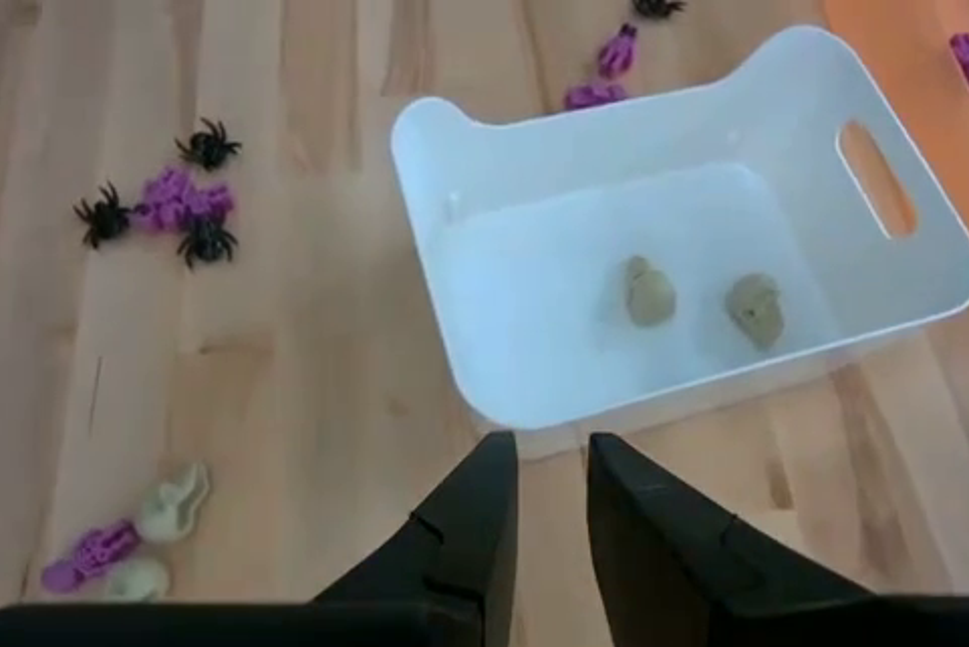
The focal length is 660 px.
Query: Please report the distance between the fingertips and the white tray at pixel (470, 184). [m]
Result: 0.215 metres
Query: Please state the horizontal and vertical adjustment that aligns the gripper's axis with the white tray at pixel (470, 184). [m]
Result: left 0.026 metres; up 0.024 metres
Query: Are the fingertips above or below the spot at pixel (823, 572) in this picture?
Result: above
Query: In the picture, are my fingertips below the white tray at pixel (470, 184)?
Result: yes
